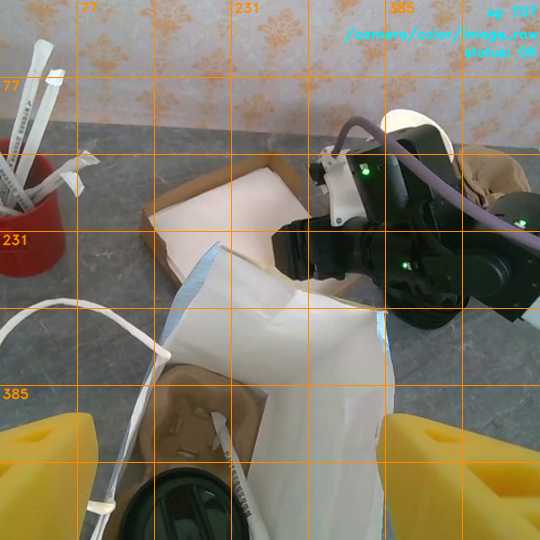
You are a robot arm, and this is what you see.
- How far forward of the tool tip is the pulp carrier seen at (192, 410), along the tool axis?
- 282 millimetres
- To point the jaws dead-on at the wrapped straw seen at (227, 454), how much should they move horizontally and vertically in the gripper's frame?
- left: 8 millimetres / down: 279 millimetres
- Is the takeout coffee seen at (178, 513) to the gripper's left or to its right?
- left
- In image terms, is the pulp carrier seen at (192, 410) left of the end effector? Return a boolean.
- true
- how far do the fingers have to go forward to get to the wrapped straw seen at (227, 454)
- 241 millimetres
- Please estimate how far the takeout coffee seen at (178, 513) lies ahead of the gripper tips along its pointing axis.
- 124 millimetres
